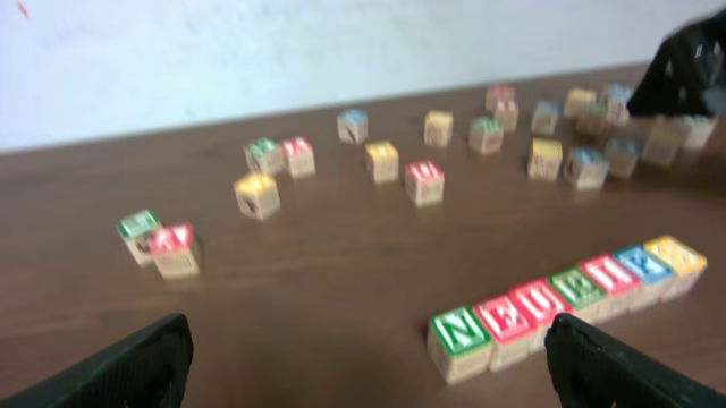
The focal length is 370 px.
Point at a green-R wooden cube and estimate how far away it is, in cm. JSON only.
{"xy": [571, 282], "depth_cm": 25.2}
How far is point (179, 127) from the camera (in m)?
0.55
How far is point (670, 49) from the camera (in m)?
0.26
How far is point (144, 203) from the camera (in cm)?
39.7
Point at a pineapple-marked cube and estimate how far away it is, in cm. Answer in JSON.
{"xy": [255, 187], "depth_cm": 35.7}
